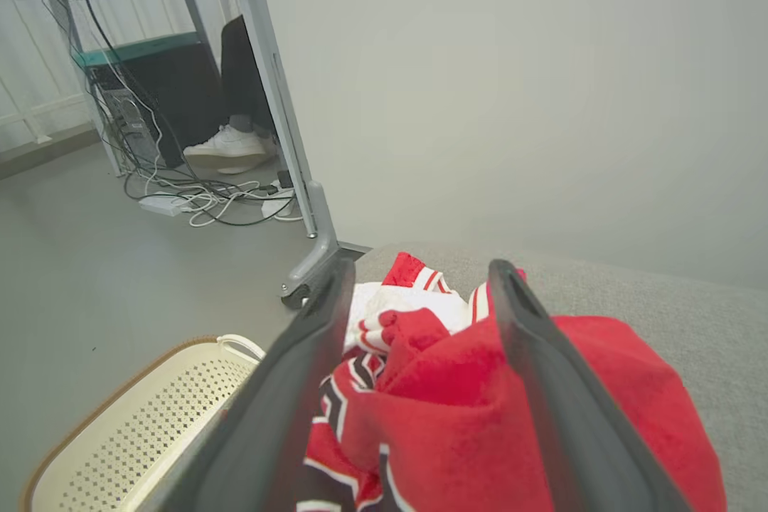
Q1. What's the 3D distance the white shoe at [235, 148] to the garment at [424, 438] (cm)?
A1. Straight line: 145.3 cm.

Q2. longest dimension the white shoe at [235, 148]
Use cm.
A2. My estimate is 27.1 cm.

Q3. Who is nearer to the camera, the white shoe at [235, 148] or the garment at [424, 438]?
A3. The garment is in front.

